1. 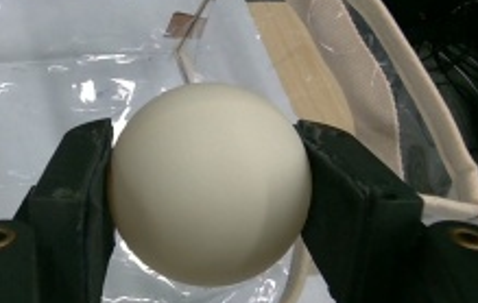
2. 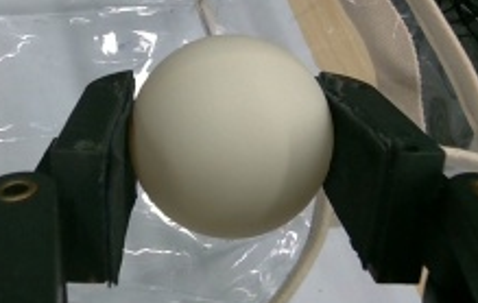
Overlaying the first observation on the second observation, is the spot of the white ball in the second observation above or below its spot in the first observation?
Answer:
Above.
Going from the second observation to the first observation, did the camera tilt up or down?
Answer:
Up.
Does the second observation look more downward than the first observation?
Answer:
Yes.
